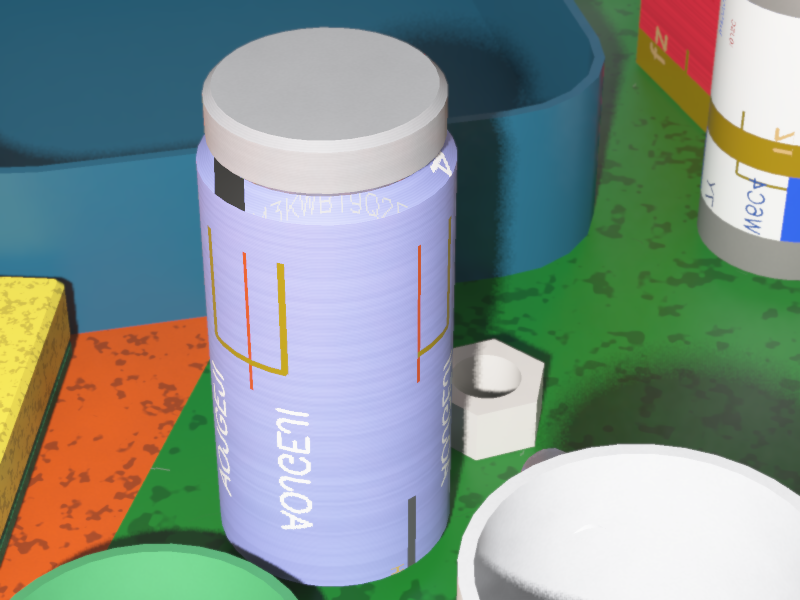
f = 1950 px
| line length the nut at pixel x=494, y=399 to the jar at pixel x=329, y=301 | 114 mm |
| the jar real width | 62 mm |
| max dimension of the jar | 147 mm |
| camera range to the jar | 462 mm |
